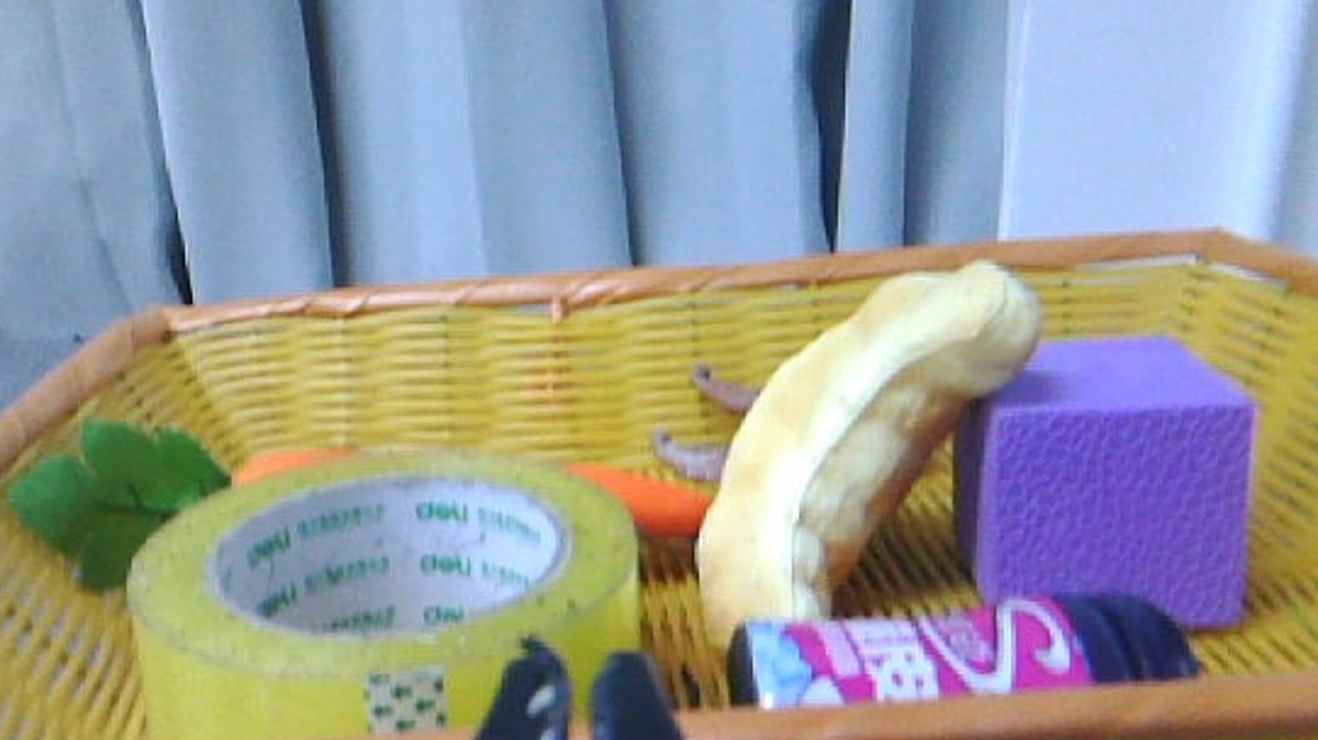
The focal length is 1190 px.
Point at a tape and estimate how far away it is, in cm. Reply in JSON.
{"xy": [352, 597], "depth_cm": 31.3}
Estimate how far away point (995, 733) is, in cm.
17.1
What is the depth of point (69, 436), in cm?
34.7
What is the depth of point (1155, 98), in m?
0.59
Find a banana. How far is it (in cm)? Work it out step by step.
Position in the image: (834, 441)
Endpoints: (705, 615), (983, 260)
Apparent size = √((983 − 705)² + (615 − 260)²) = 451 px
Real size ≈ 11.4 cm
Depth = focal length × real size / apparent size = 1190 × 11.4 / 451 = 30.1 cm
